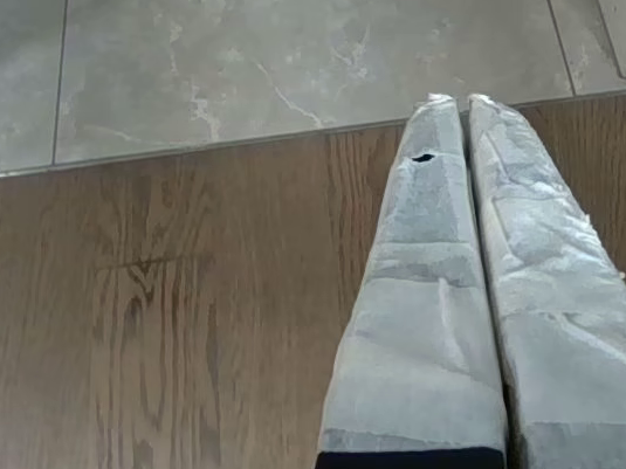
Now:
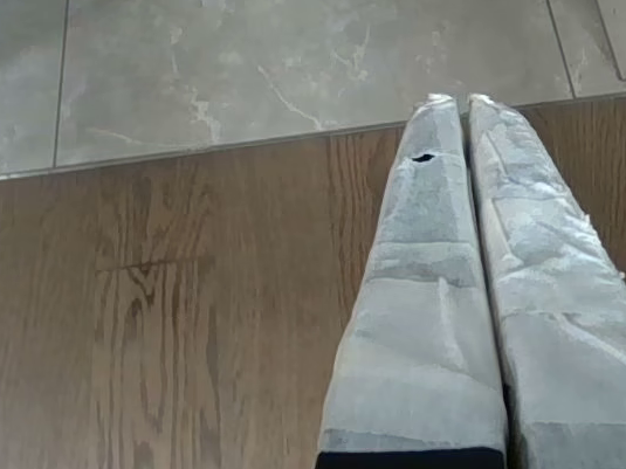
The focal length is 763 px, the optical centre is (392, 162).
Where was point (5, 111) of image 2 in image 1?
[3, 109]
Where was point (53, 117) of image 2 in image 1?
[52, 114]
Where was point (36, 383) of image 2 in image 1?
[35, 381]
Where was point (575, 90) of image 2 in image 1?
[575, 88]
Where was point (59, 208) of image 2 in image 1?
[57, 206]
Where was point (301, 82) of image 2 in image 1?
[300, 79]
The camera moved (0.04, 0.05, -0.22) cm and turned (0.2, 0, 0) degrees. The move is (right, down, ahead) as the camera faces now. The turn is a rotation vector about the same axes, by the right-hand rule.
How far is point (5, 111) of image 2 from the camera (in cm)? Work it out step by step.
Match in image 1: (3, 109)
Lens distortion: small
With the camera's turn undone = (3, 109) rotated by (-0.2, 0, 0) degrees = (3, 112)
Parallax in x = 3 - 5 = -2 px, too small to triangulate
Depth ~ 90.6 cm
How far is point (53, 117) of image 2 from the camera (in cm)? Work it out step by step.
Match in image 1: (52, 114)
Lens distortion: small
With the camera's turn undone = (52, 114) rotated by (-0.2, 0, 0) degrees = (52, 117)
Parallax in x = 52 - 53 = -1 px, too small to triangulate
Depth ~ 89.9 cm
